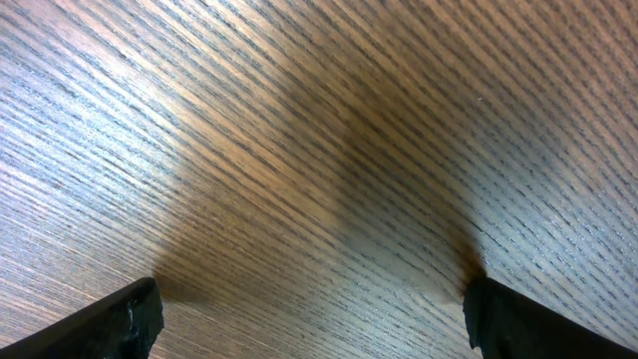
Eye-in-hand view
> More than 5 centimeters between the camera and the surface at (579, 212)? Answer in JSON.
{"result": true}
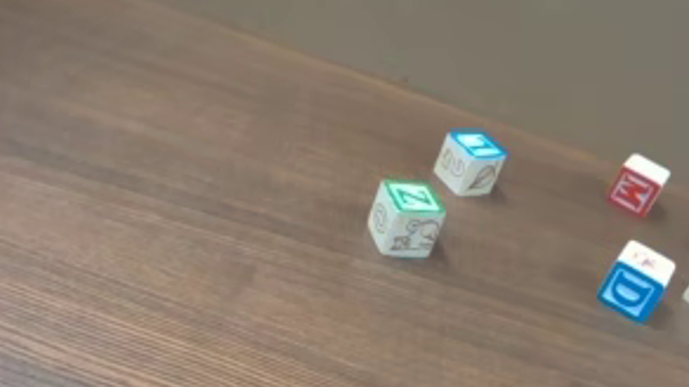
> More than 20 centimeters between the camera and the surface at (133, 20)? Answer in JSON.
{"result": true}
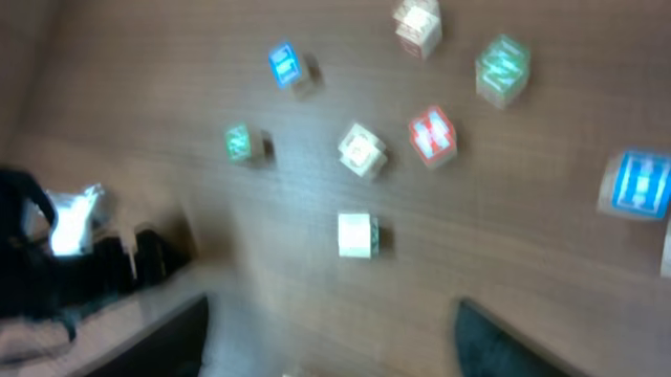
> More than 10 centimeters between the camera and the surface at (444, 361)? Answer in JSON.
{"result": true}
